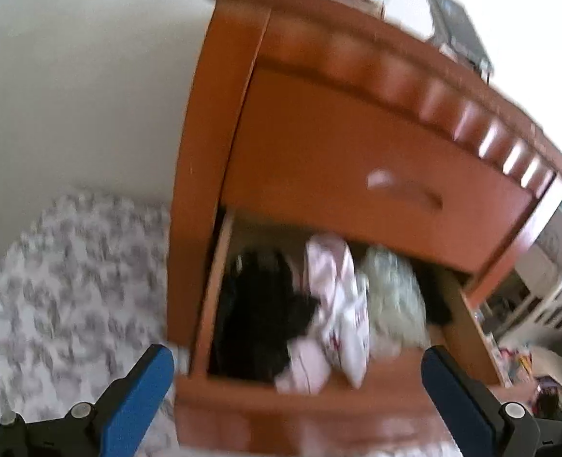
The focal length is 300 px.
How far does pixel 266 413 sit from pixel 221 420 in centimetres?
3.5

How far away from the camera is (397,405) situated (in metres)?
0.172

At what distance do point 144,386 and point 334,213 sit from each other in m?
0.259

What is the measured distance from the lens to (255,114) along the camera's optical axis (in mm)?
248

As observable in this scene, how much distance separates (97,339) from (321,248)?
1.239 feet

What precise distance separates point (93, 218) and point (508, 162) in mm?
774

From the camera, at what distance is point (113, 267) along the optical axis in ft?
1.681

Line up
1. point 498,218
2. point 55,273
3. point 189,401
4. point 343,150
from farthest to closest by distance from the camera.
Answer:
point 55,273 > point 498,218 > point 343,150 > point 189,401

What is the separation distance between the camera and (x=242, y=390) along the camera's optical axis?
157 millimetres

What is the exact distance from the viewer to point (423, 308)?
380 millimetres

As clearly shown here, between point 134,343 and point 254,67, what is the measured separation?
1.380ft

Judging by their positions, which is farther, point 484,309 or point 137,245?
point 484,309

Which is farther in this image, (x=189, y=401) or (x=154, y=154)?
(x=154, y=154)

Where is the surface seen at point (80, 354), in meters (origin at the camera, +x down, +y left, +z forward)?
(0.184, 0.317, 0.355)

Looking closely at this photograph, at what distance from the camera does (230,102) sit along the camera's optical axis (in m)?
0.235

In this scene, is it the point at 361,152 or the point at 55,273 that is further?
the point at 55,273

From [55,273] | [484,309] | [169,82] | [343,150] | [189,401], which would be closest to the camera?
[189,401]

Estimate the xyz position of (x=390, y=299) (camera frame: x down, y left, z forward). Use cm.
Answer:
(8.7, -13.8, 34.9)

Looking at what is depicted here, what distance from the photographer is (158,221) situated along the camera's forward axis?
660 mm

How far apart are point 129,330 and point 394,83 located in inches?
19.50

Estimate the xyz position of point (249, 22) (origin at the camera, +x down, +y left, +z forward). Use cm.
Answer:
(-16.4, 2.6, 19.3)

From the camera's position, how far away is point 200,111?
0.238 m

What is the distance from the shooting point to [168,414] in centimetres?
33.6
